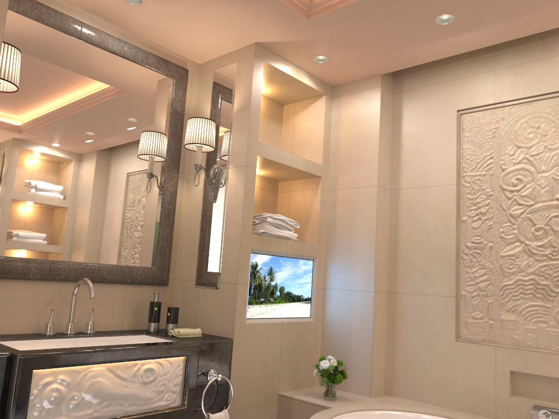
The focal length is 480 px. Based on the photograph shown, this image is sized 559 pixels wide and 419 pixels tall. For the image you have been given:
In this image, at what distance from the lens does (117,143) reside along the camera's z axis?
2.59m

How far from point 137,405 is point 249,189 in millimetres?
1198

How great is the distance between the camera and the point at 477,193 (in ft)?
8.93

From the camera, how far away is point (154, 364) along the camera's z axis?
83.6 inches

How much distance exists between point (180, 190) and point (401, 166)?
1.37m

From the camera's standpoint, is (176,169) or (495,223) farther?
(176,169)

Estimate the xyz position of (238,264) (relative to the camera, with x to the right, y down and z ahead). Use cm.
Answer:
(-22, 29, 257)

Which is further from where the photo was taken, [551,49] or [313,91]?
[313,91]

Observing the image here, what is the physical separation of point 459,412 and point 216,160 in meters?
1.91

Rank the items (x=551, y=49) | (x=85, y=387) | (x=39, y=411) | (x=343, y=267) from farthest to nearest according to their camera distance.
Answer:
1. (x=343, y=267)
2. (x=551, y=49)
3. (x=85, y=387)
4. (x=39, y=411)

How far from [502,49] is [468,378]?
1.82 meters

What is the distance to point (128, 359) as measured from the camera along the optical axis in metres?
2.00

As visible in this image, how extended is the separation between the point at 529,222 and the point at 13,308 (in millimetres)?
2556

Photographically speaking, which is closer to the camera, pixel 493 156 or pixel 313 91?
pixel 493 156

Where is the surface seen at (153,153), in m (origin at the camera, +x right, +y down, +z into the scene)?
(-0.72, -0.32, 2.76)

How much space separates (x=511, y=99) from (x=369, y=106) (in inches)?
32.5

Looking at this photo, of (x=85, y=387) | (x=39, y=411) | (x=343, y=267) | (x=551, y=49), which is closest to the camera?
(x=39, y=411)

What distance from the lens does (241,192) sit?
8.66 feet

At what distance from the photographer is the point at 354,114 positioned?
316 cm

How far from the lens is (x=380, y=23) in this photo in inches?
97.3

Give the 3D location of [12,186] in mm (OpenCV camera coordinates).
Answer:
(-1208, -103, 2193)

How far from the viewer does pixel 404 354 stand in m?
2.84

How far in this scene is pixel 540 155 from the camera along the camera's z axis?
99.9 inches
